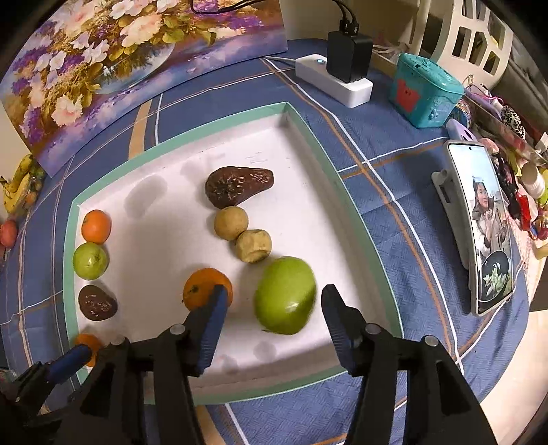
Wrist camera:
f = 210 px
If the green fruit located at (286, 291) were pushed straight away from the orange located at (198, 286), which way would it move from the camera's view, right or left?
Answer:
Right.
Viewing this photo the right way up, on which side of the green fruit located at (286, 291) does the orange located at (198, 286) appear: left or right?
Answer:
Left.
